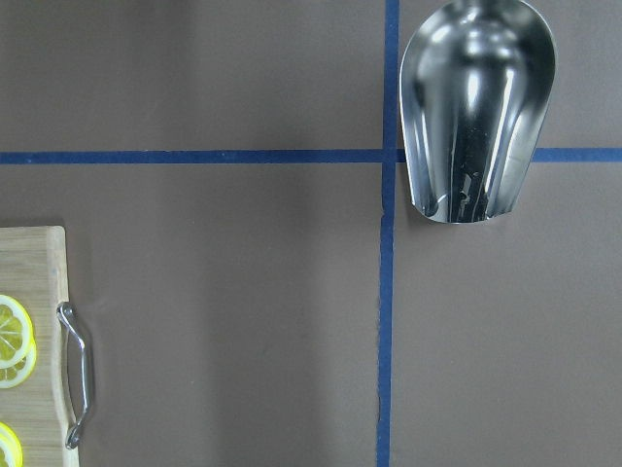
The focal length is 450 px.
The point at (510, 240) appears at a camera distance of 33.0 cm.
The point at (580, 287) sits 32.7 cm from the camera.
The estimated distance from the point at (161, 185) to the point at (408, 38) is 21.8 cm.
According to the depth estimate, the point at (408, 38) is 32.9 cm from the camera.
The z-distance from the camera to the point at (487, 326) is 33.5 cm.
